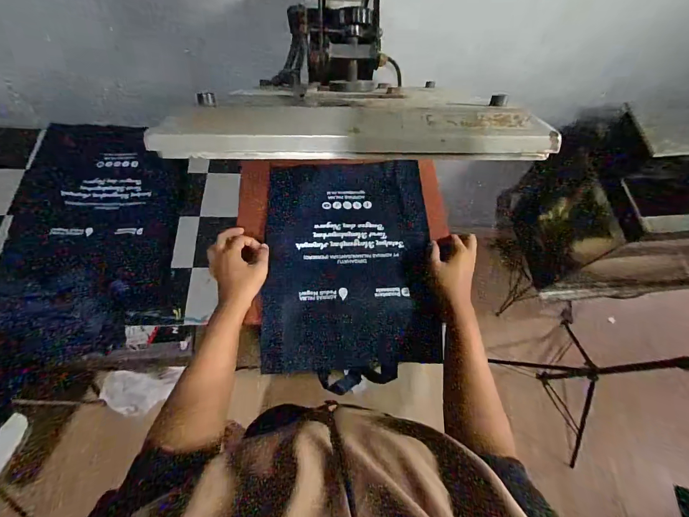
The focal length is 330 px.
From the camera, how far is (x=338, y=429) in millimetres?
366

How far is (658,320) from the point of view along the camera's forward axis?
1.090m

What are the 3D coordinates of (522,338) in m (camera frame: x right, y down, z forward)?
(0.944, 0.426, 1.743)

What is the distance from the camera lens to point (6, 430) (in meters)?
0.900

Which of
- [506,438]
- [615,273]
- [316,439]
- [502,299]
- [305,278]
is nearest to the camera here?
[316,439]

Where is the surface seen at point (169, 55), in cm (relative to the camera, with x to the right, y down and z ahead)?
(-37.1, -43.1, 69.7)

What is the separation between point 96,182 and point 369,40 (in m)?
0.687

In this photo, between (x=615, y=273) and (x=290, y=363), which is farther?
(x=615, y=273)

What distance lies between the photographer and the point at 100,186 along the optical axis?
0.760m

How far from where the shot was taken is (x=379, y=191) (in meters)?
0.640

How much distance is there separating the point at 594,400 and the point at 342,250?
127.2cm

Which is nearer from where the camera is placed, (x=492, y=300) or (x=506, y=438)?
(x=506, y=438)

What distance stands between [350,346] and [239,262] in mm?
226

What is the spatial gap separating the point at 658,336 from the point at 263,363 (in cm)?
131.8

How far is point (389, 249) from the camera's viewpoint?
0.597 metres

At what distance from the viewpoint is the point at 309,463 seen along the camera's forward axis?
0.291 m

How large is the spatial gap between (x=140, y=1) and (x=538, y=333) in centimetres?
194.2

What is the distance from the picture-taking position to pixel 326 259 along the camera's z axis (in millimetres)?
575

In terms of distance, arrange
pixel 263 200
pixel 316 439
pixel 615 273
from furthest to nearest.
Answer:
pixel 615 273, pixel 263 200, pixel 316 439

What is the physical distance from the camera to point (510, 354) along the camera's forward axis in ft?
5.896

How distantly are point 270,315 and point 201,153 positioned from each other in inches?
11.59

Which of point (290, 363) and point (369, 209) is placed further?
point (369, 209)

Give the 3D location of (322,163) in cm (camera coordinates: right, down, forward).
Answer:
(-4.4, -18.9, 65.1)
